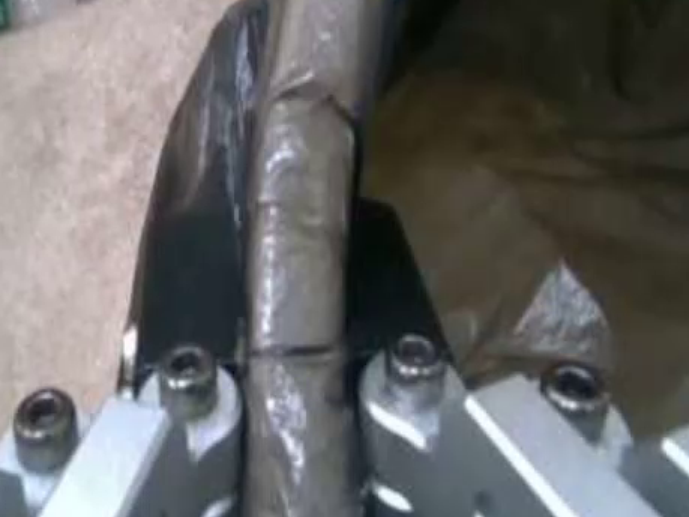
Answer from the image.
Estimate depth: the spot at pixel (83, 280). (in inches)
Approximately 24.7 inches.
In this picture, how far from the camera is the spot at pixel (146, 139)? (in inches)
Roughly 27.8 inches from the viewpoint.
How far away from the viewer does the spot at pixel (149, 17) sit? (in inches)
The camera is 31.1 inches from the spot at pixel (149, 17).
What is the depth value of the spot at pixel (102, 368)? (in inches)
Approximately 23.2 inches.
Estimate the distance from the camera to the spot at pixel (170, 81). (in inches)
About 29.3 inches.
